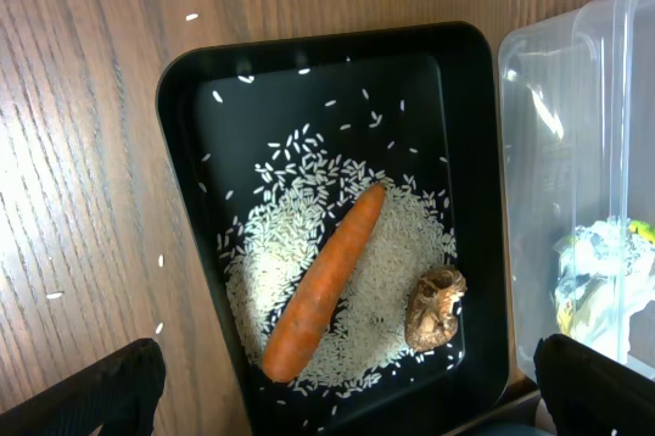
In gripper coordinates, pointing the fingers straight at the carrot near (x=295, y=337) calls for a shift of 0.033 meters left and 0.095 meters down.
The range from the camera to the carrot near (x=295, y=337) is 0.234 meters.
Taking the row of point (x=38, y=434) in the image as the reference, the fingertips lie above it.
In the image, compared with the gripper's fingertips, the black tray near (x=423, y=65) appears higher.
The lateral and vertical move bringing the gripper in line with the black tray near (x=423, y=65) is 0.047 meters right and 0.048 meters up.
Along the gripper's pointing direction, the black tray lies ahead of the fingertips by 0.205 meters.
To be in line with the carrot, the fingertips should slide 0.033 meters left.
